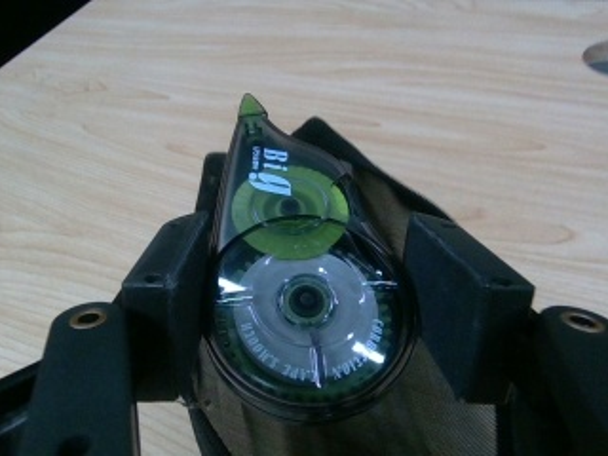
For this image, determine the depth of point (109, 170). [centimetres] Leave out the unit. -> 28.6
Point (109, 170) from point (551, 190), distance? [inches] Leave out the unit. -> 11.1
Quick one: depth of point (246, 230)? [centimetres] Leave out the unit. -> 8.5
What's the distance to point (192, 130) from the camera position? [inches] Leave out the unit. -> 12.0
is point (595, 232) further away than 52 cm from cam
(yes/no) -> no
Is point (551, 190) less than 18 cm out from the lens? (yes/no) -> no
